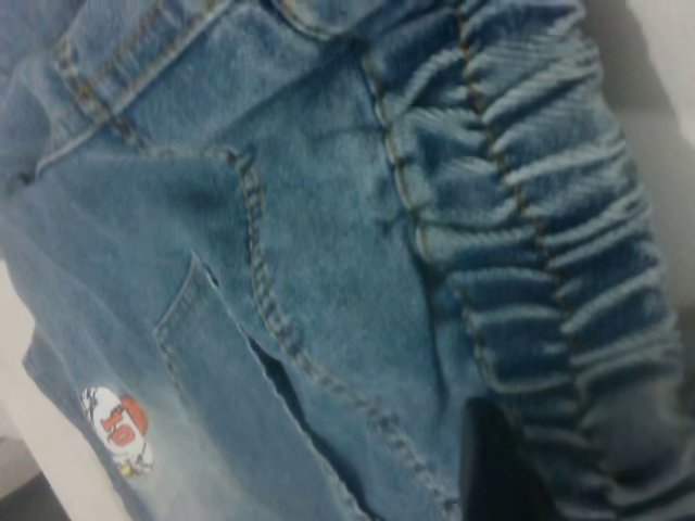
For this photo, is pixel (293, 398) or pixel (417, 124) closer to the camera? pixel (417, 124)
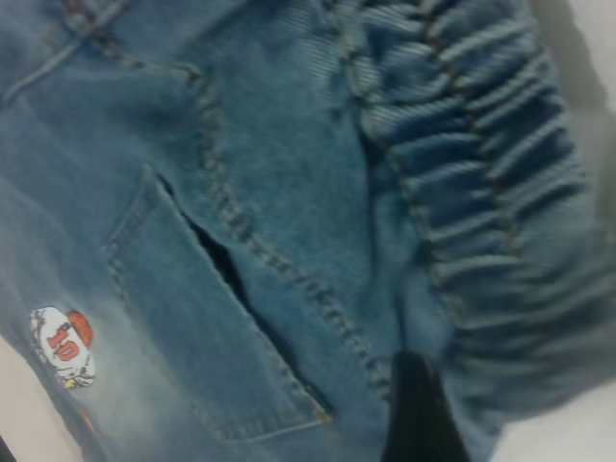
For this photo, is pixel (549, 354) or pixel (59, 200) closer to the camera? pixel (549, 354)
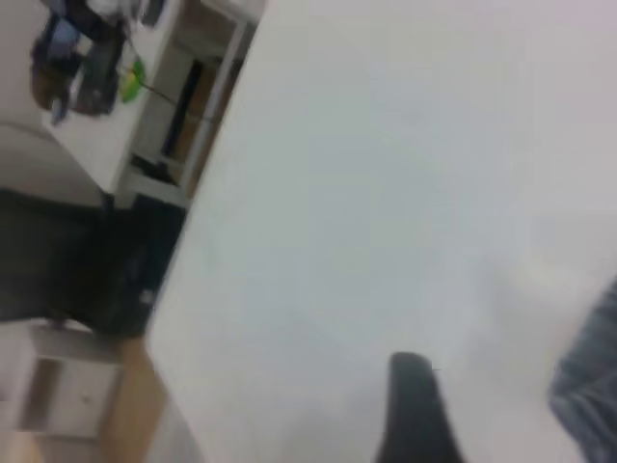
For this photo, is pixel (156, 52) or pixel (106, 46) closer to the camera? pixel (156, 52)
